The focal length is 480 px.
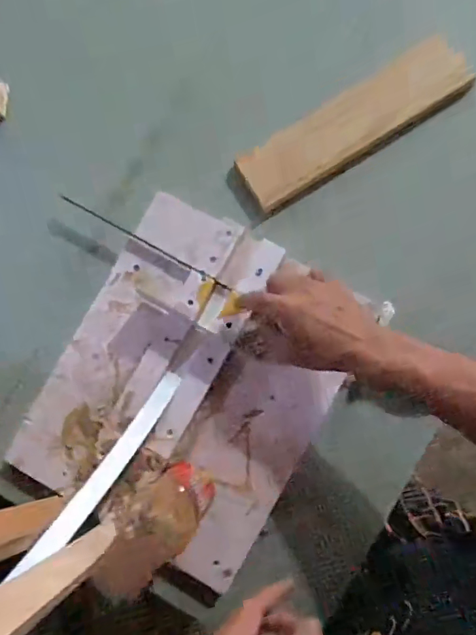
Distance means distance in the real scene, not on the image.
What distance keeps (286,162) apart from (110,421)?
38.1 centimetres

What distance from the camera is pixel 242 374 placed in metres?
0.553

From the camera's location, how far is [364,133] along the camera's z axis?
601 millimetres

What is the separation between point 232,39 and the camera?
2.142 feet

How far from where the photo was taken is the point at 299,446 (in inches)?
21.39

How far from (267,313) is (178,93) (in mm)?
349

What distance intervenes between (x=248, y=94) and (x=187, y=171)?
0.123 meters

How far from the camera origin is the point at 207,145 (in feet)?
2.244

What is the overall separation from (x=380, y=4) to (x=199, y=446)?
0.538 m

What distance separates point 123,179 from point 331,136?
0.895 feet

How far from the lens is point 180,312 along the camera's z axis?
0.566 m

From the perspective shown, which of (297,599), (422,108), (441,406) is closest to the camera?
(441,406)

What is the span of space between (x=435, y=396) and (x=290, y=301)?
16.0cm

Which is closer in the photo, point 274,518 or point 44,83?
point 274,518

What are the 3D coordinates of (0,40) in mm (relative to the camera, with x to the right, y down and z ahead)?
(-296, -341, 647)

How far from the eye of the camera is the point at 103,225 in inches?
24.78

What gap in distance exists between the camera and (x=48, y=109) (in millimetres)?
661

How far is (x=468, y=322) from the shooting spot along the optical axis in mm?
567

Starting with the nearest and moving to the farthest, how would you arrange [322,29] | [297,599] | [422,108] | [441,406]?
[441,406], [297,599], [422,108], [322,29]

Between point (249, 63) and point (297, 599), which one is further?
point (249, 63)

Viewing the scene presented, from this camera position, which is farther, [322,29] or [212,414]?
[322,29]

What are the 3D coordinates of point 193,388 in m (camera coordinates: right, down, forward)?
(-0.050, 0.083, 0.548)

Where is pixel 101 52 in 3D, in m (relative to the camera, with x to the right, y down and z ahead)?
(-0.172, -0.328, 0.650)
